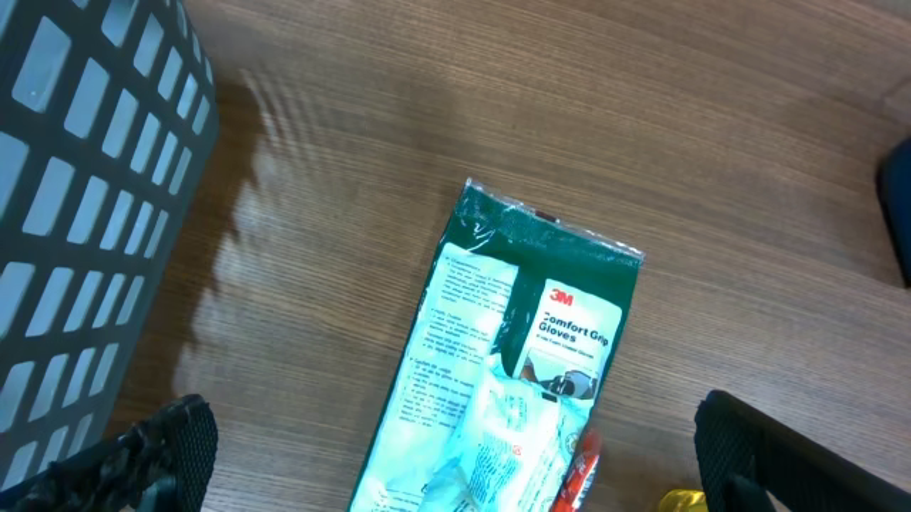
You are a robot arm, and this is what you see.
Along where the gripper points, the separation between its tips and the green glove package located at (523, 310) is 18.3 cm.
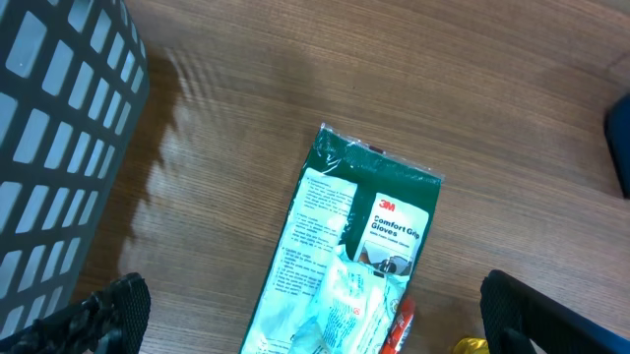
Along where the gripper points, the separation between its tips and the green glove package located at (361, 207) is 18.7 cm.
